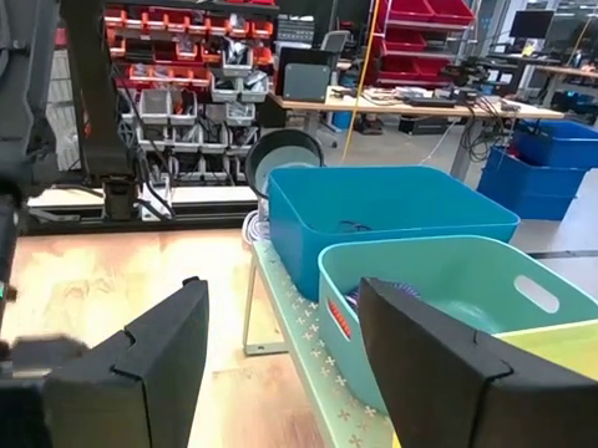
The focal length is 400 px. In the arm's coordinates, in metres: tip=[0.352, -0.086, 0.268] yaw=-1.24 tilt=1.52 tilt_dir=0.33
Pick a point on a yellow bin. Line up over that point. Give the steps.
Yellow bin: at (588, 350)
Where the gripper would land: below the picture
Error right in the picture: about 0.182 m
Error up in the picture: about 0.079 m
Picture right, in the arm's axes = (cos(yaw), sin(yaw)) = (cos(-1.24), sin(-1.24)) = (0.325, -0.946)
Picture up, in the arm's axes = (-sin(yaw), cos(yaw)) = (0.946, 0.325)
Move = error right * picture right + error up * picture up = 0.182 * (0.325, -0.946) + 0.079 * (0.946, 0.325) = (0.134, -0.146) m
Goal = tip + move = (0.352, -0.086) + (0.134, -0.146) = (0.486, -0.232) m
Distance to move = sqrt(0.134^2 + (-0.146)^2) = 0.198 m
Already lined up (within 0.02 m)? 0.198 >= 0.02, so no
